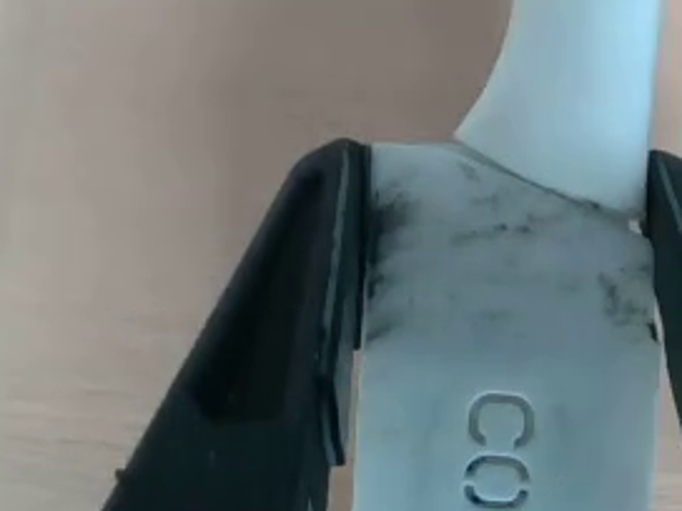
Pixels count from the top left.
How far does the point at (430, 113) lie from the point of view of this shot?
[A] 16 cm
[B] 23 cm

[B]

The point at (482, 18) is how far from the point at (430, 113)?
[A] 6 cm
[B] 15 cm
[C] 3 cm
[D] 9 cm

[C]

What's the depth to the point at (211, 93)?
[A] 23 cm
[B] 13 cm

[A]

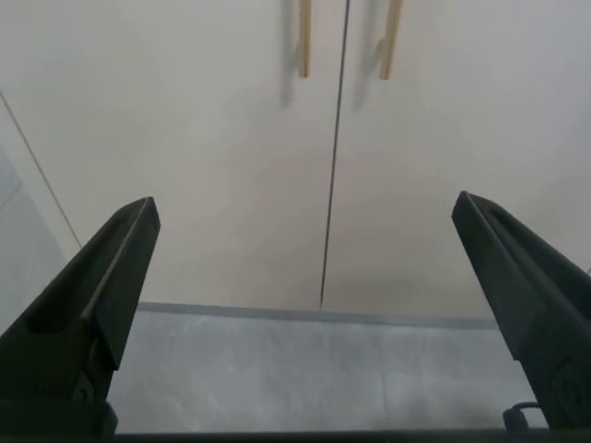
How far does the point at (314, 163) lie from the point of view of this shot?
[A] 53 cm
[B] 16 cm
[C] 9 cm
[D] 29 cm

[A]

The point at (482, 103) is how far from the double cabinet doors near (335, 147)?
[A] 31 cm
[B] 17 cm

[B]

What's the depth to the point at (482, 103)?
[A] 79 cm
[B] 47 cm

[B]

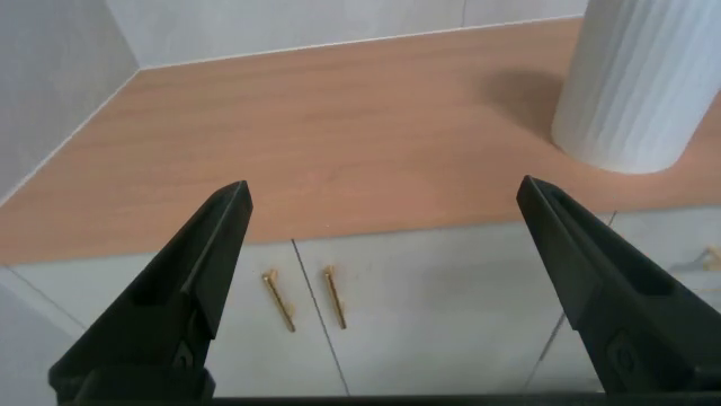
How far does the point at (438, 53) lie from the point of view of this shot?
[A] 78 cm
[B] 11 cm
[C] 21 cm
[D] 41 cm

[A]

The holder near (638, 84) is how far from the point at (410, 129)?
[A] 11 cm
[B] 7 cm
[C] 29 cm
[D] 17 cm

[C]

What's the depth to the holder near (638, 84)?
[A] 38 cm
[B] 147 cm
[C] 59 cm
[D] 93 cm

[A]

